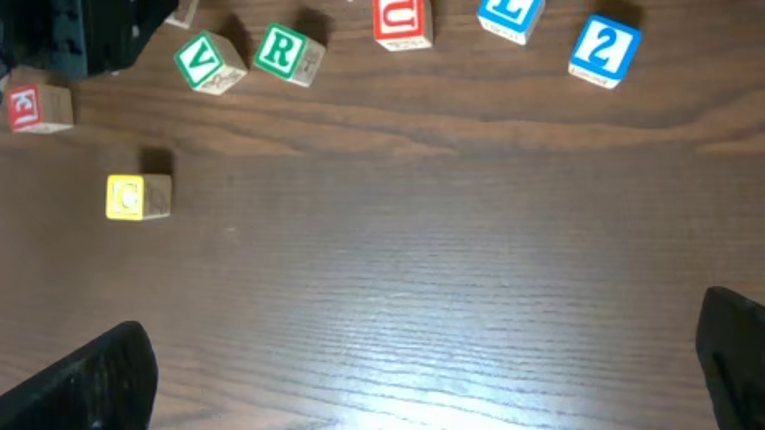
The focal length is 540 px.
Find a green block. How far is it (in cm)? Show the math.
Position in the image: (285, 45)
Edge pixels: (270, 72), (291, 29)
Apparent size = √((291 - 270)² + (72 - 29)²) = 48 px
True size ≈ 3.0 cm
Depth = focal length × true size / apparent size = 540 × 3.0 / 48 = 33.8 cm
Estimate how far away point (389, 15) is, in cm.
32.2
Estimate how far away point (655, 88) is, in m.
0.31
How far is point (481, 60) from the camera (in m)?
0.34
